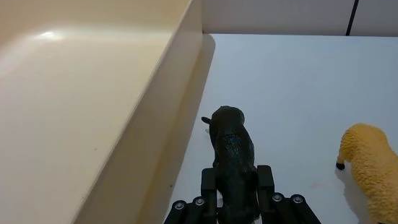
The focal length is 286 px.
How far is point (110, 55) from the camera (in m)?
0.324
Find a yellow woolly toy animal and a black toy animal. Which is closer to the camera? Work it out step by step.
Yellow woolly toy animal: at (389, 188), depth: about 14.6 cm
Black toy animal: at (230, 139), depth: about 17.4 cm
Comparison: 14.6 < 17.4
Closer: yellow woolly toy animal
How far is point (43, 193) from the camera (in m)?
0.210
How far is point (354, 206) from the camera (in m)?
0.193
